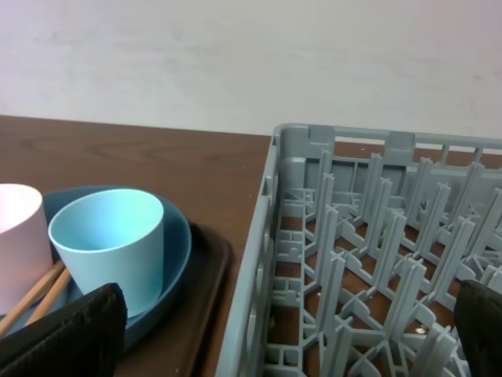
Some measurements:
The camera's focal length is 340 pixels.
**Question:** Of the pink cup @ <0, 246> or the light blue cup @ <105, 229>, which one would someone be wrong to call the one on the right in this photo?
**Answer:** the pink cup

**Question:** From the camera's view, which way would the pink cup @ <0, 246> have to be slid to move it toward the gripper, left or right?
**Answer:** right

